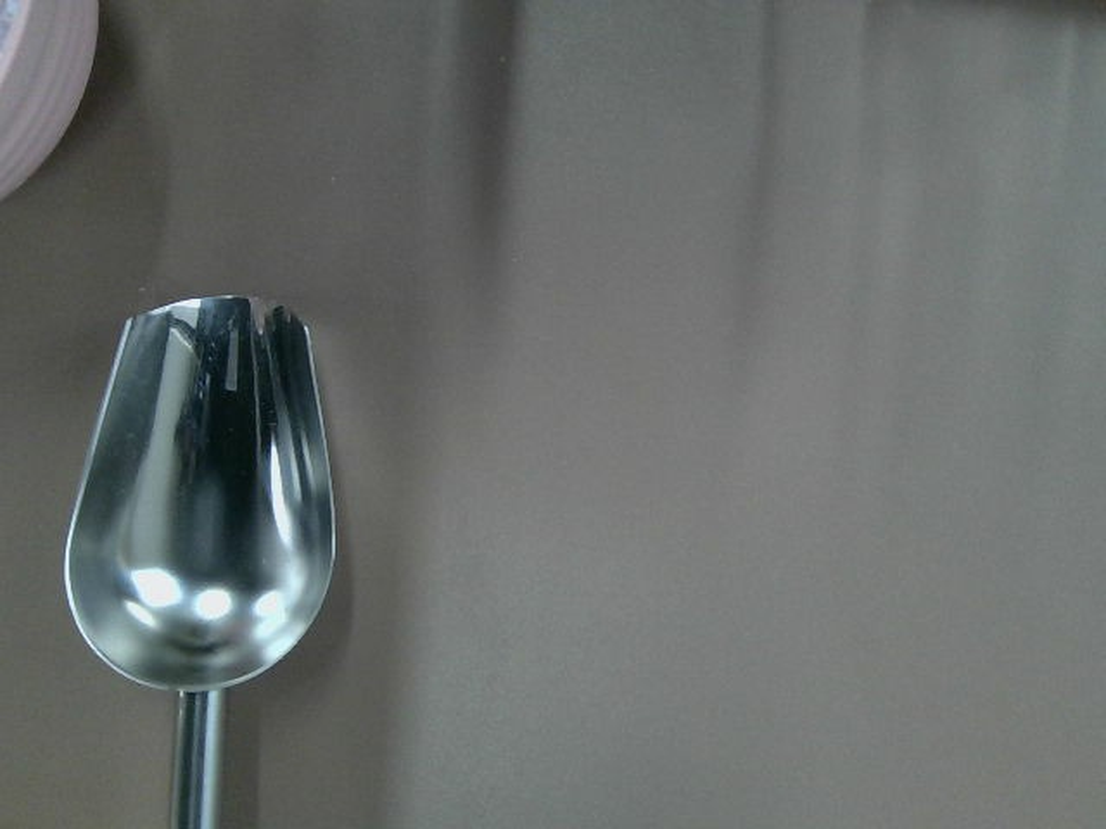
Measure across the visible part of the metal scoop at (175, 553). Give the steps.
Physical span: about 9.5 cm
Endpoints: (72, 529), (325, 590)
Span in pixels = sqrt((325 - 72)^2 + (590 - 529)^2) = 260 px
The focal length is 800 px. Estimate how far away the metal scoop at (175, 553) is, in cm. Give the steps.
Distance from the camera = focal length * physical span / span in pixels = 800 * 9.5 / 260 = 29.2 cm
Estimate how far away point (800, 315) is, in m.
0.333
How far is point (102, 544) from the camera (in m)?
0.295
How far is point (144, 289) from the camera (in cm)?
32.5
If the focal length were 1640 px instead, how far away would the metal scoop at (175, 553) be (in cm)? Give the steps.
Distance from the camera = focal length * physical span / span in pixels = 1640 * 9.5 / 260 = 59.9 cm
